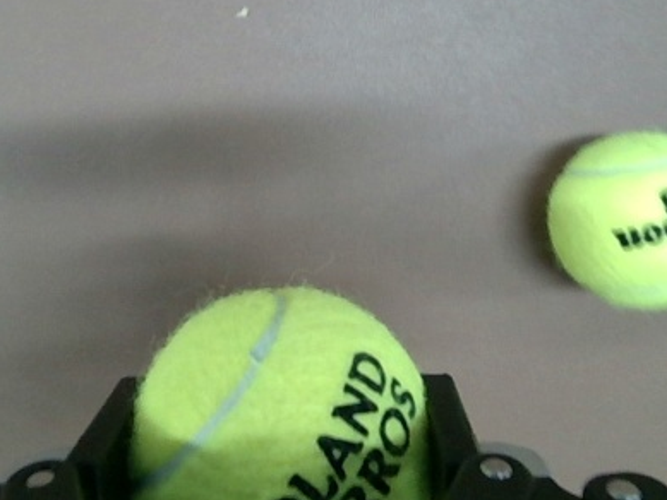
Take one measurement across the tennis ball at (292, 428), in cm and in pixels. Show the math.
Real size ≈ 5.8 cm
Edges: (134, 428), (426, 428)
Size in the image = 426 − 134 = 292 px
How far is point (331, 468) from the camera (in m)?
0.12
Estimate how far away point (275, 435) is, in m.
0.12
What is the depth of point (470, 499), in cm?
10.4
